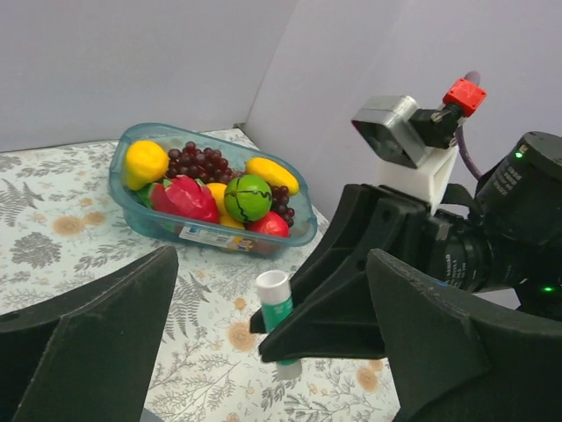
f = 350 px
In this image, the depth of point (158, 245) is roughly 570 millimeters.
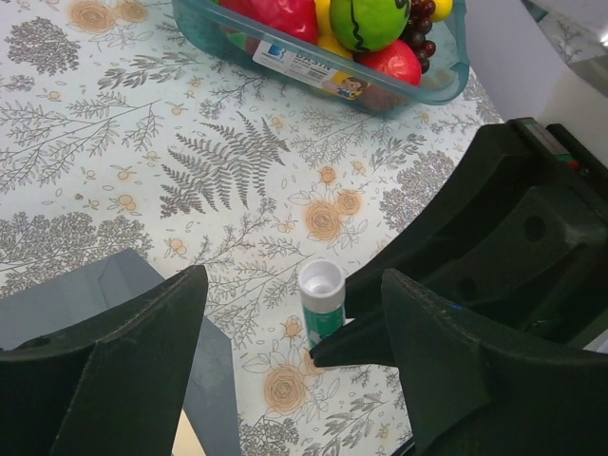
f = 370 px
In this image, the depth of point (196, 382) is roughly 305 millimeters.
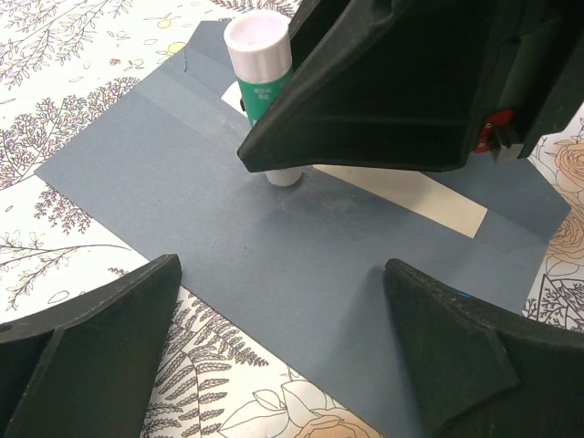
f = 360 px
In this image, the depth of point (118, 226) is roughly 161 millimeters.
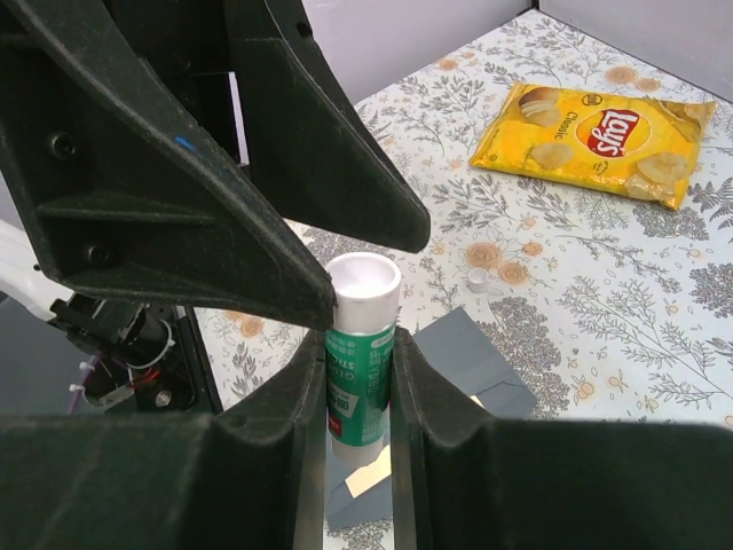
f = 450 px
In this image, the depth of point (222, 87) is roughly 157 millimeters.
